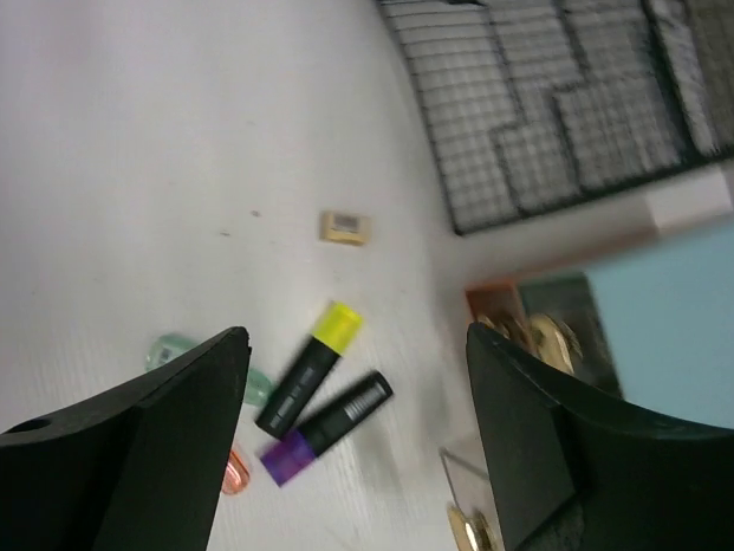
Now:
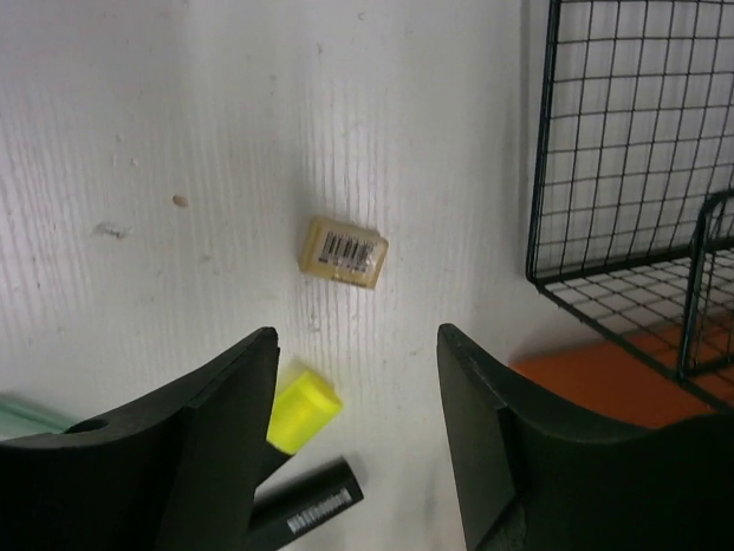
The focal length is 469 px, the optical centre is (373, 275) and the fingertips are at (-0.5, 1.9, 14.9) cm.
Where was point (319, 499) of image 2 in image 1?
[363, 392]
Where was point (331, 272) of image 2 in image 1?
[340, 236]
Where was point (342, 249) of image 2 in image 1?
[343, 221]
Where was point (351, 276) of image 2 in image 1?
[352, 236]
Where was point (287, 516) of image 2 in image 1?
[345, 405]
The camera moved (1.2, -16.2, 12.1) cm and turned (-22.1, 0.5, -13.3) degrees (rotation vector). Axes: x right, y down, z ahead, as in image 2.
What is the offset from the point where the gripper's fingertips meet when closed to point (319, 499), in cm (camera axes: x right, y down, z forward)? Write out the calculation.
In image 1: (363, 392)
Lens distortion: small
With the camera's turn undone = (363, 392) rotated by (22.1, -0.5, 13.3) degrees = (354, 204)
Parallax in y = 204 - 499 = -295 px
Pixels from centre = 204 - 275 = -71 px
Depth = (focal length · move down - pixels from centre · move ahead) / parallax = (469 · (-16.2) - (-71) · 12.1) / (-295) = (-7597.8 - (-859.1)) / (-295) = -6738.7 / (-295) = 22.8 cm
Right of the camera = (x - centre x) · depth / focal length = (319 - 373) · 22.8 / 469 = -2.6 cm
Down from the camera = (y - centre y) · depth / focal length = (499 - 275) · 22.8 / 469 = 10.9 cm
Offset = (right, down, depth) - fingertips = (-2.6, 10.9, 22.8) - (-0.5, 1.9, 14.9) = (-2.1, 9.0, 7.9) cm
Is that point where the fingertips would close? no
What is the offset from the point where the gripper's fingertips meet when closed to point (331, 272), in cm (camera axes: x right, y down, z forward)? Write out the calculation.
In image 1: (340, 236)
Lens distortion: small
With the camera's turn undone = (340, 236) rotated by (22.1, -0.5, 13.3) degrees = (366, 31)
Parallax in y = 31 - 272 = -241 px
Pixels from centre = 31 - 275 = -244 px
Depth = (focal length · move down - pixels from centre · move ahead) / parallax = (469 · (-16.2) - (-244) · 12.1) / (-241) = (-7597.8 - (-2952.4)) / (-241) = -4645.4 / (-241) = 19.3 cm
Right of the camera = (x - centre x) · depth / focal length = (331 - 373) · 19.3 / 469 = -1.7 cm
Down from the camera = (y - centre y) · depth / focal length = (272 - 275) · 19.3 / 469 = -0.1 cm
Offset = (right, down, depth) - fingertips = (-1.7, -0.1, 19.3) - (-0.5, 1.9, 14.9) = (-1.2, -2.0, 4.4) cm
Is that point where the fingertips would close? no
